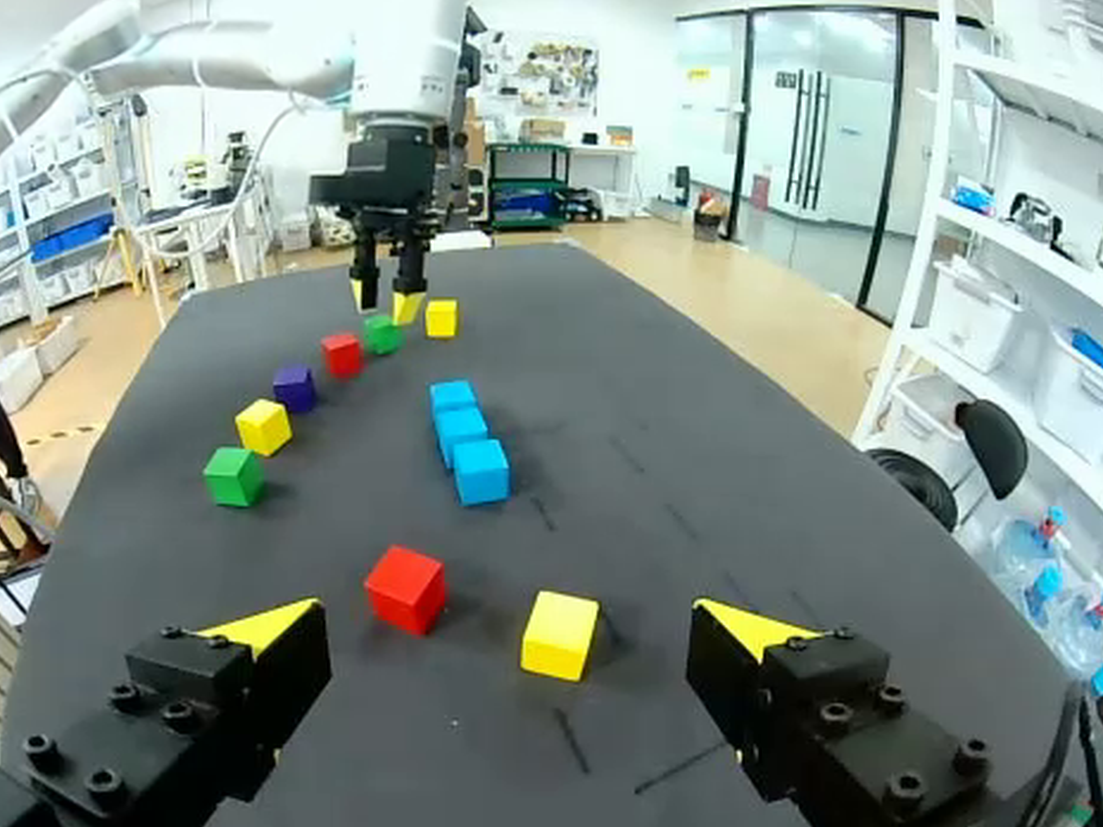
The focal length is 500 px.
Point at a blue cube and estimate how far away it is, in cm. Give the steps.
Position in the image: (481, 474)
Edges: (477, 440), (484, 501)
Size in the image = √((484 - 477)² + (501 - 440)²) = 61 px
True size ≈ 4.0 cm
Depth = focal length · true size / size in the image = 500 · 4.0 / 61 = 32.8 cm
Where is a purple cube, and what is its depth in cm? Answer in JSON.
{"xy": [291, 383], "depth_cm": 39.1}
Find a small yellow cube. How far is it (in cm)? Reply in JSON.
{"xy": [445, 307], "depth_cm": 52.3}
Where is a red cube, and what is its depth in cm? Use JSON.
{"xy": [407, 590], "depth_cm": 23.3}
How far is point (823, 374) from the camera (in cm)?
210.3
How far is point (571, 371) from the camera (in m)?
0.475
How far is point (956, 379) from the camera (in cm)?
101.6
